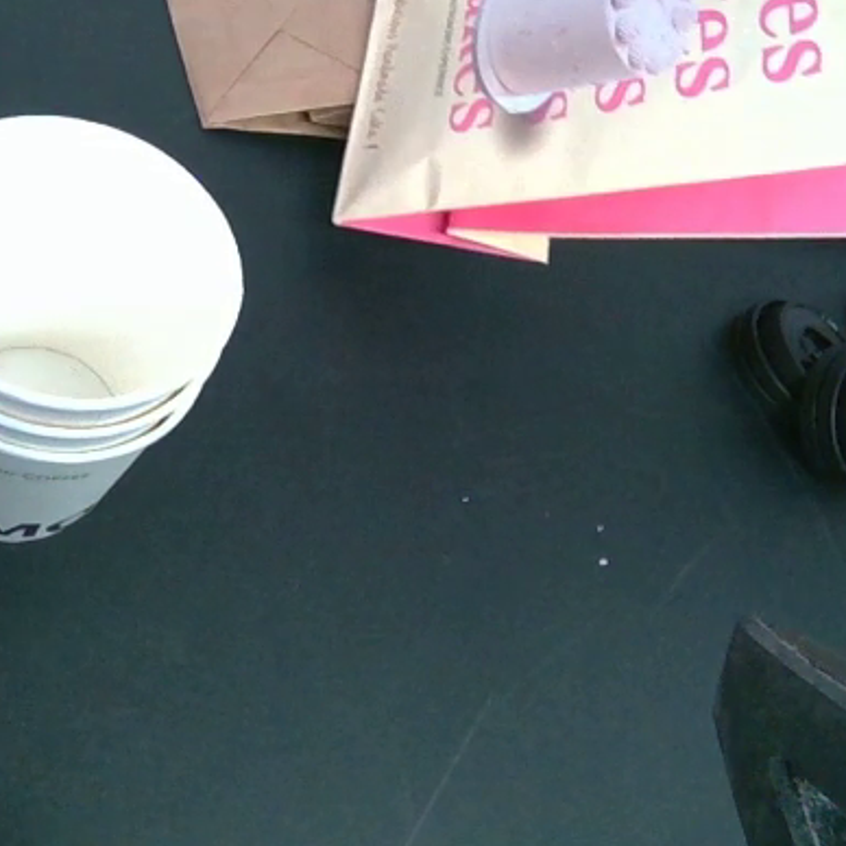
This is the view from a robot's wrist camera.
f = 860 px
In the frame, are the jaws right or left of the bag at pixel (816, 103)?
left
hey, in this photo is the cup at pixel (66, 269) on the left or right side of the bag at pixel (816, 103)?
left
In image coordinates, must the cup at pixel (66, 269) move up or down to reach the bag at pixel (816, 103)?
up
